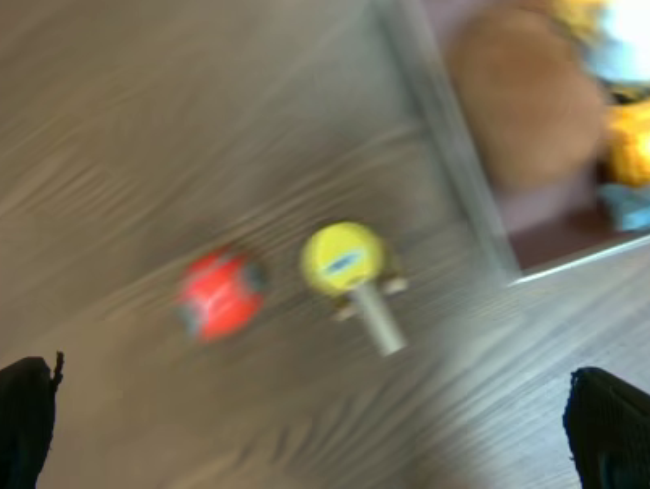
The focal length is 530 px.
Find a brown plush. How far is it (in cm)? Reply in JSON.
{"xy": [532, 99], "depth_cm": 27.9}
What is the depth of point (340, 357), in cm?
40.4
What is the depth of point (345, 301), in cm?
39.6
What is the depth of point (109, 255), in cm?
42.3
